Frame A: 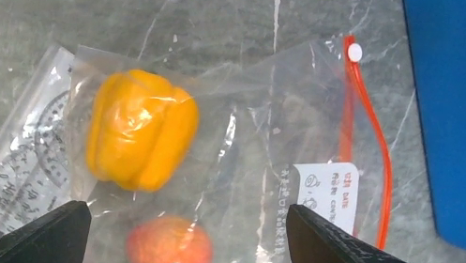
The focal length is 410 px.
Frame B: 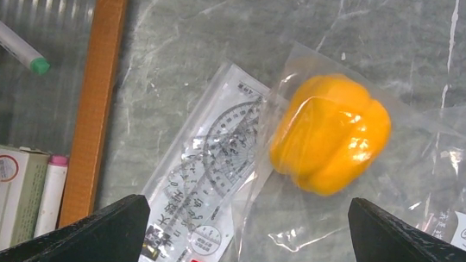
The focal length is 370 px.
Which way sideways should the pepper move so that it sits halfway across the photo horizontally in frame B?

left

